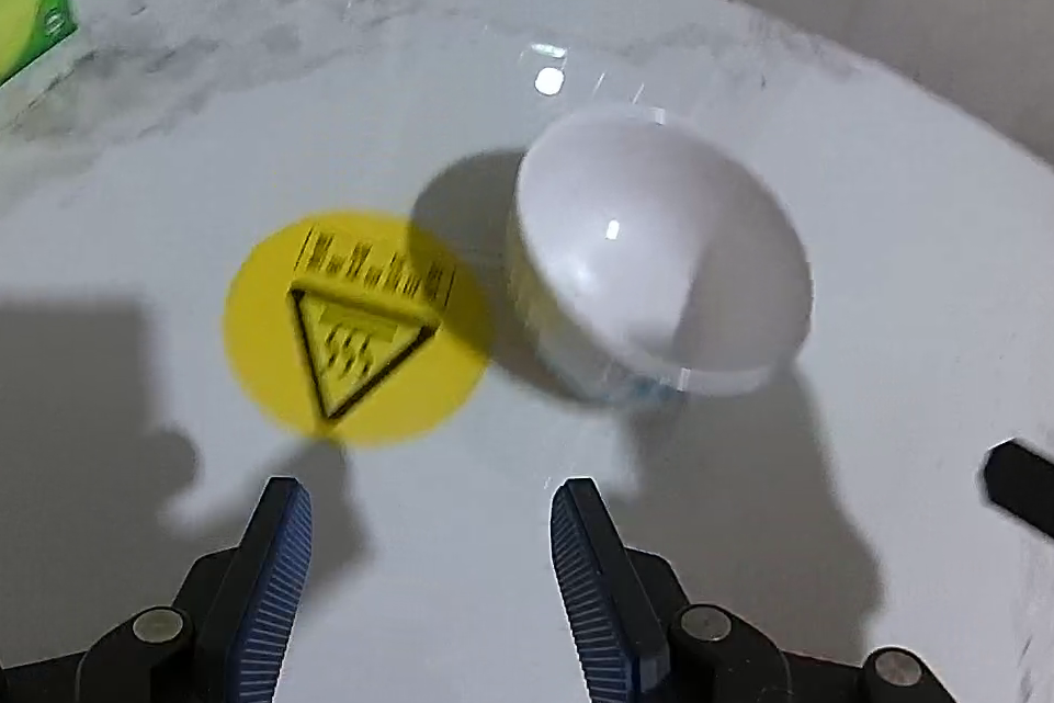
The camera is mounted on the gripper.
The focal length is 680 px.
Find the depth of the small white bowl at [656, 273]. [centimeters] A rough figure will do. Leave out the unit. 28
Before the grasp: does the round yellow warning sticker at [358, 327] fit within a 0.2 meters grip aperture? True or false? True
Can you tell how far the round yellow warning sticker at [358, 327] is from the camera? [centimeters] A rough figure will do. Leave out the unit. 25
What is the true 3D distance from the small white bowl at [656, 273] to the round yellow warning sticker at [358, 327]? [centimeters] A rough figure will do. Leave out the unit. 13
